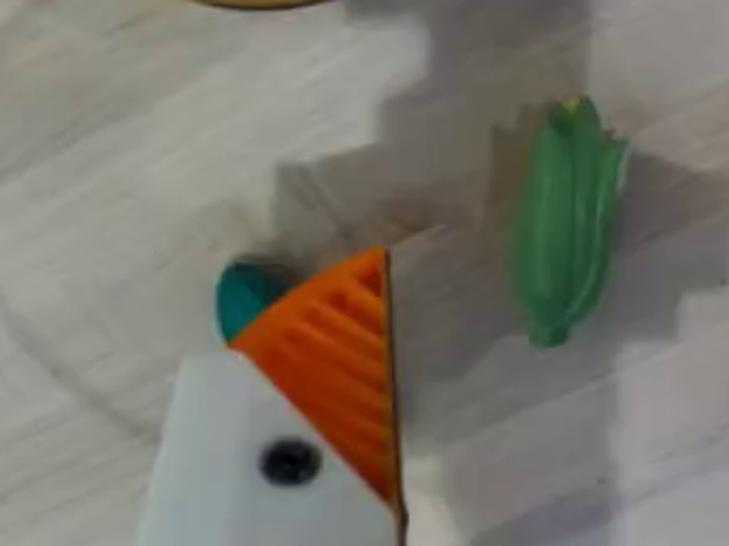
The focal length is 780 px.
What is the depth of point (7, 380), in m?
0.324
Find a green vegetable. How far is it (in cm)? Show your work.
Position in the image: (578, 156)
Edges: (541, 347), (586, 99)
Apparent size = √((586 − 541)² + (347 − 99)²) = 252 px
Real size ≈ 9.7 cm
Depth = focal length × real size / apparent size = 780 × 9.7 / 252 = 30.0 cm
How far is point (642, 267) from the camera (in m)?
0.316
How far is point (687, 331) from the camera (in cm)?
32.1
